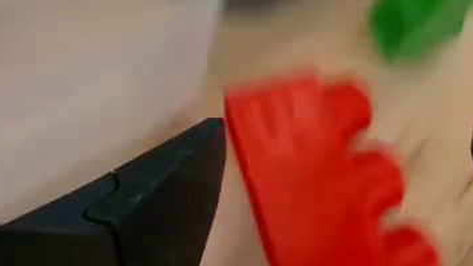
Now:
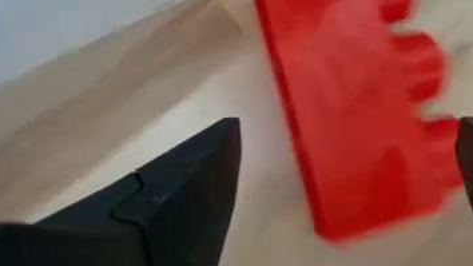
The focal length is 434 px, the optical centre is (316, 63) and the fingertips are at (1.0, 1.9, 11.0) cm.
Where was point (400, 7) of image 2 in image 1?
[357, 126]
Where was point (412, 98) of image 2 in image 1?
[373, 212]
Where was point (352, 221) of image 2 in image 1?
out of view
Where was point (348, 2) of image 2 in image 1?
[310, 126]
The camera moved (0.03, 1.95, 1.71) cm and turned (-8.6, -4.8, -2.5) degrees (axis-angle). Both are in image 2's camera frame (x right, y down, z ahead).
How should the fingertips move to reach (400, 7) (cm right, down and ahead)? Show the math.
Match in image 1: (357, 126)
Lens distortion: small
Without the rotation = (357, 126) rotated by (8.6, 4.8, 2.5) degrees = (392, 63)
Disparity in y = 63 - 7 = 56 px
Pixels from centre = 63 - 63 = 0 px
Depth = (focal length * move down - pixels from centre * move ahead) / disparity = (434 * 1.95 - 0 * 1.71) / 56 = (846.3 - 0) / 56 = 846.3 / 56 = 15.1 cm
Right of the camera = (x - centre x) * depth / focal length = (400 - 316) * 15.1 / 434 = 2.9 cm
Down from the camera = (y - centre y) * depth / focal length = (7 - 63) * 15.1 / 434 = -1.9 cm
Offset = (right, down, depth) - fingertips = (2.9, -1.9, 15.1) - (1.0, 1.9, 11.0) = (1.9, -3.8, 4.1) cm
Between the fingers? no
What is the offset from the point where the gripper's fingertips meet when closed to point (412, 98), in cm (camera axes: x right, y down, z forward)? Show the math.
Match in image 1: (373, 212)
Lens distortion: small
Without the rotation = (373, 212) rotated by (8.6, 4.8, 2.5) degrees = (402, 147)
Disparity in y = 147 - 98 = 49 px
Pixels from centre = 147 - 63 = 84 px
Depth = (focal length * move down - pixels from centre * move ahead) / disparity = (434 * 1.95 - 84 * 1.71) / 49 = (846.3 - 143.64) / 49 = 702.66 / 49 = 14.3 cm
Right of the camera = (x - centre x) * depth / focal length = (412 - 316) * 14.3 / 434 = 3.2 cm
Down from the camera = (y - centre y) * depth / focal length = (98 - 63) * 14.3 / 434 = 1.2 cm
Offset = (right, down, depth) - fingertips = (3.2, 1.2, 14.3) - (1.0, 1.9, 11.0) = (2.2, -0.7, 3.3) cm
Between the fingers? no
